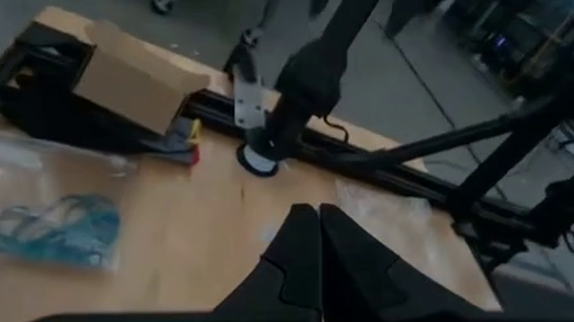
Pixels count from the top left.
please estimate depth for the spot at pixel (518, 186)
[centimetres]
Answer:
329.8 cm
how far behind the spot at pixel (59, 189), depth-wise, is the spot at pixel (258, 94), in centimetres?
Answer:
29.5 cm
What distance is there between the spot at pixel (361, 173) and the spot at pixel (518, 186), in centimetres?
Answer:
308.7 cm
